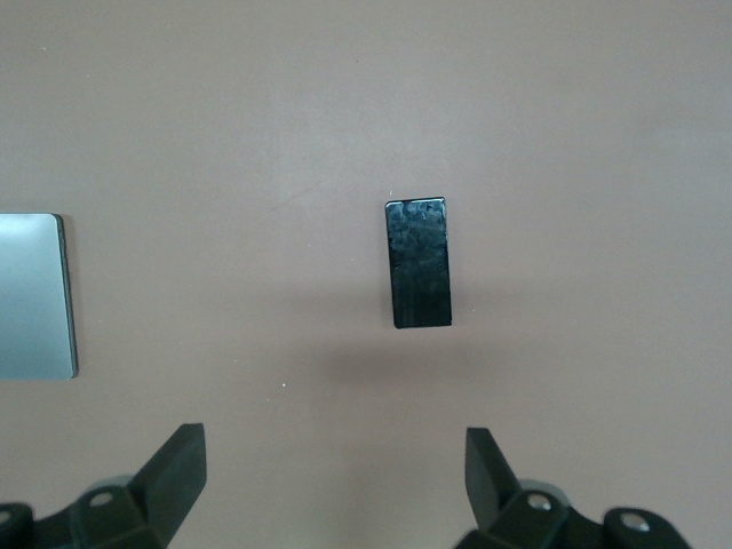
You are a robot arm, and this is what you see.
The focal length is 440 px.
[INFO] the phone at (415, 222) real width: 2.7 inches
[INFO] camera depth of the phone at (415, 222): 20.9 inches
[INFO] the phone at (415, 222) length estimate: 6.2 inches
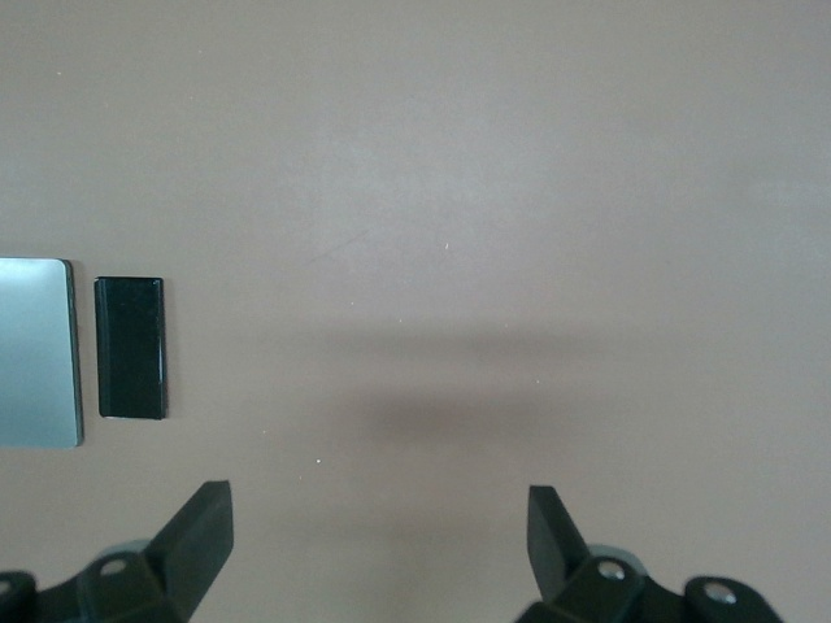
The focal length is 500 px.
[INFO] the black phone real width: 2.9 inches
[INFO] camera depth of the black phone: 21.2 inches
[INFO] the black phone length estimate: 6.1 inches
